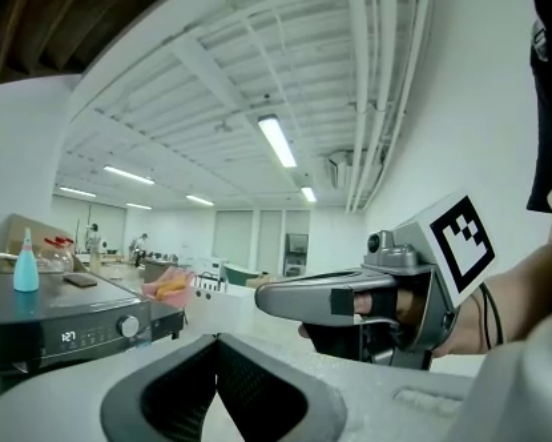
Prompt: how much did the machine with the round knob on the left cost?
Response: i can't tell what it cost from the photo.

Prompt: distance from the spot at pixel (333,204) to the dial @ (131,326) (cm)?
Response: 558 centimeters

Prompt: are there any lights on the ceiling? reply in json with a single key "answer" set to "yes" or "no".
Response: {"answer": "yes"}

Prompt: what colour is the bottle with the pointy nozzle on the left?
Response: it's light blue.

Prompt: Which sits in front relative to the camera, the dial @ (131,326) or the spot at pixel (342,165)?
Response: the dial @ (131,326)

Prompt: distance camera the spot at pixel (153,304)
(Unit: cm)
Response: 125 centimeters

